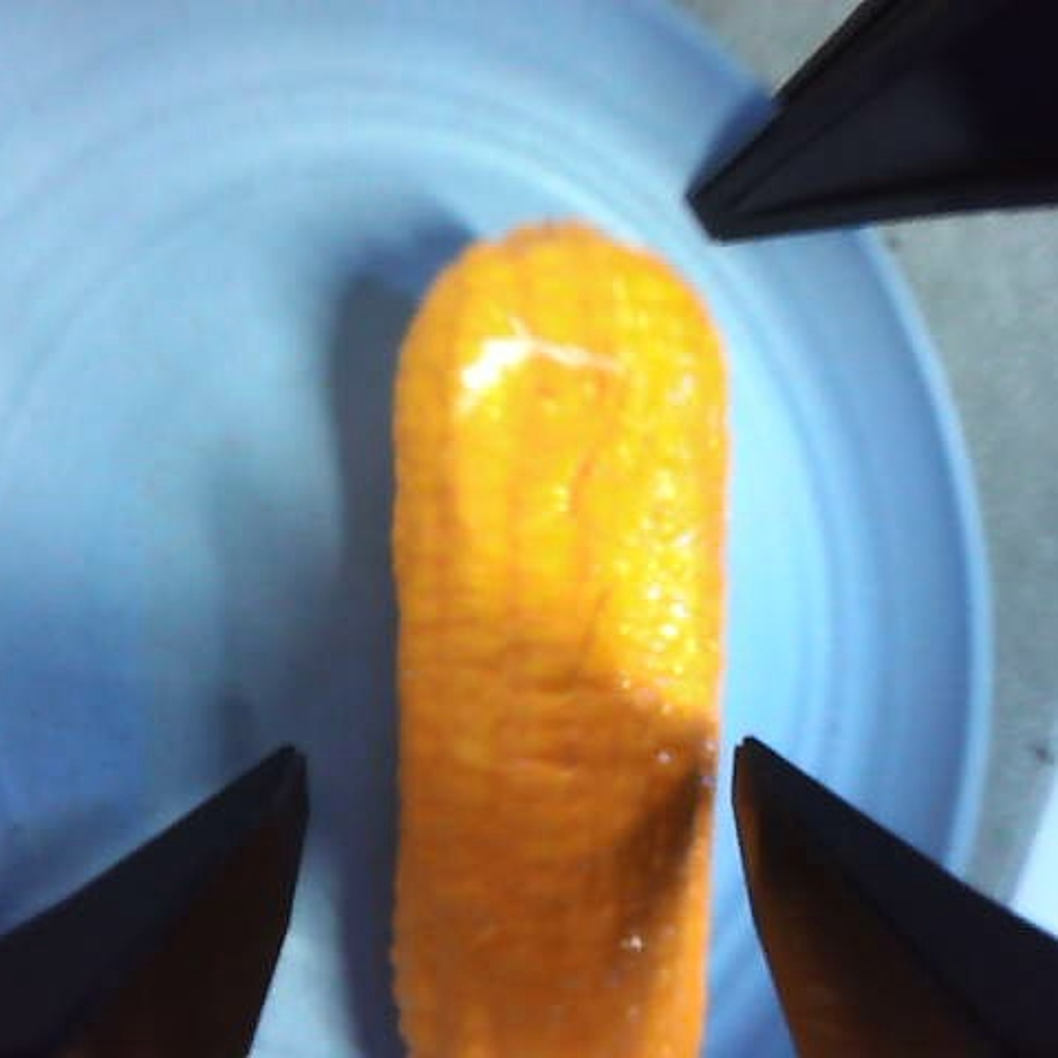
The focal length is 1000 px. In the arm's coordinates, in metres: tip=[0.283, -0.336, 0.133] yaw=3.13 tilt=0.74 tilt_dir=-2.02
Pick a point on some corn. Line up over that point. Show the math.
Corn: pixel (563, 662)
Going straight down, the gripper lands at: (527, 771)
Error right in the picture ~ 0.003 m
Error up in the picture ~ 0.013 m
Picture right, in the arm's axes = (cos(yaw), sin(yaw)) = (cos(3.13), sin(3.13)) = (-1.000, 0.012)
Picture up, in the arm's axes = (-sin(yaw), cos(yaw)) = (-0.012, -1.000)
Move = error right * picture right + error up * picture up = 0.003 * (-1.000, 0.012) + 0.013 * (-0.012, -1.000) = (-0.003, -0.013) m
Target = tip + move = (0.283, -0.336) + (-0.003, -0.013) = (0.280, -0.349) m
Length of the move = sqrt((-0.003)**2 + (-0.013)**2) = 0.013 m
Lined up before moving (within 0.02 m)? 0.013 < 0.02, so yes
